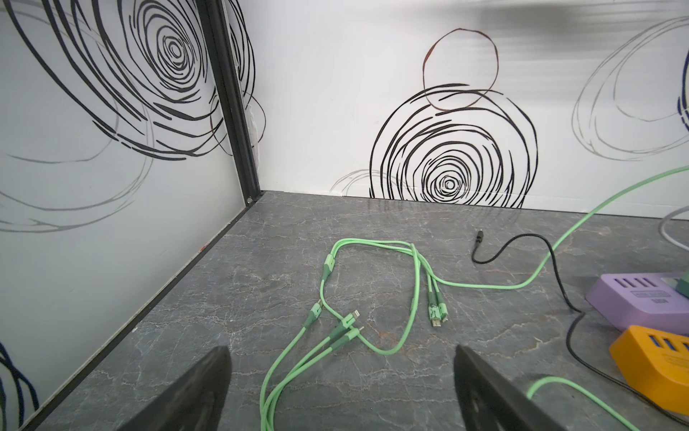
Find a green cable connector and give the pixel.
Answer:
(346, 322)

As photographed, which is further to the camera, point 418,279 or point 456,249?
point 456,249

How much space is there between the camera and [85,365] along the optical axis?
0.267 metres

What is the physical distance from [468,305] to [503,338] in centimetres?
4.3

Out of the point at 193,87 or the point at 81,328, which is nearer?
the point at 81,328

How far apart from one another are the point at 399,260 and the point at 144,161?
37.2 cm

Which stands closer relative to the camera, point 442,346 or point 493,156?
point 442,346

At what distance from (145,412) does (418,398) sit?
198 mm

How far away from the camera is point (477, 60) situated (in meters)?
0.403

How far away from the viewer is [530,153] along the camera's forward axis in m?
0.448

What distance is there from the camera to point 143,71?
319 mm

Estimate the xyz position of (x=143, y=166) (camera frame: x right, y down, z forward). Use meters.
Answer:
(-0.269, -0.067, 0.325)

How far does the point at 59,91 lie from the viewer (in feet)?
0.789

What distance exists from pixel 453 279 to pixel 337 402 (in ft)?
0.634

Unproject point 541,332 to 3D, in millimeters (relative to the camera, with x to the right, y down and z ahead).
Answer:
(202, 107, 243)

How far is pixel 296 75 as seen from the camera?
1.533ft

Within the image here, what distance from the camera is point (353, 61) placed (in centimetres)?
43.8

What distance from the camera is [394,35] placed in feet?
1.340
